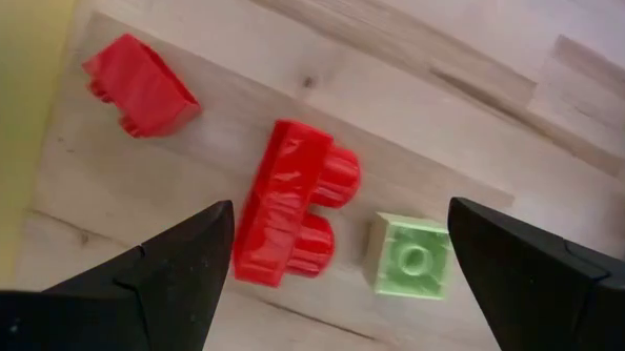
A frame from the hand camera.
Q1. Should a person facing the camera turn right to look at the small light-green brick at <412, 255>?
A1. No

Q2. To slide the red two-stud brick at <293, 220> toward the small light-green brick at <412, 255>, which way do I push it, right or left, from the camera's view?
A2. Right

